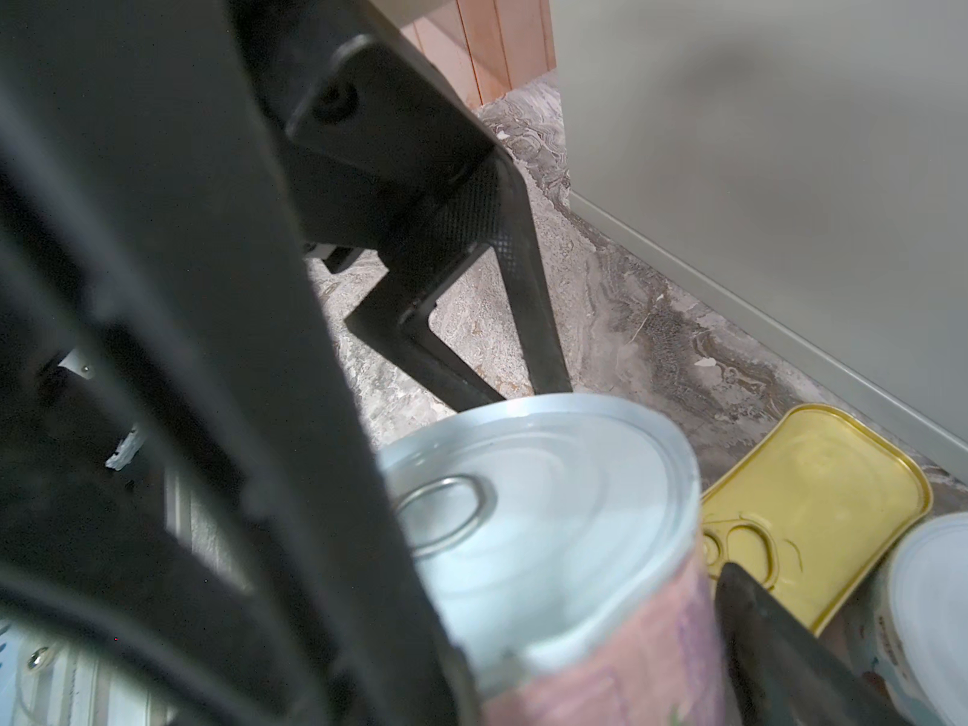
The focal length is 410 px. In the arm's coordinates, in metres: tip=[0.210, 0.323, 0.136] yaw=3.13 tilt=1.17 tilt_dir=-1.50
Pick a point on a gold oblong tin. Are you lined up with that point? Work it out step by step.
Gold oblong tin: at (824, 495)
Spot straight below the gripper: (527, 586)
Gap right in the picture ≈ 0.107 m
Gap up in the picture ≈ 0.041 m
Picture right, in the arm's axes = (cos(yaw), sin(yaw)) = (cos(3.13), sin(3.13)) = (-1.000, 0.012)
Picture up, in the arm's axes = (-sin(yaw), cos(yaw)) = (-0.012, -1.000)
Move = gap right * picture right + gap up * picture up = 0.107 * (-1.000, 0.012) + 0.041 * (-0.012, -1.000) = (-0.107, -0.040) m
Target = tip + move = (0.210, 0.323) + (-0.107, -0.040) = (0.103, 0.283) m
Distance to move = sqrt((-0.107)^2 + (-0.040)^2) = 0.114 m
Lined up (within 0.02 m)? 0.114 >= 0.02, so no
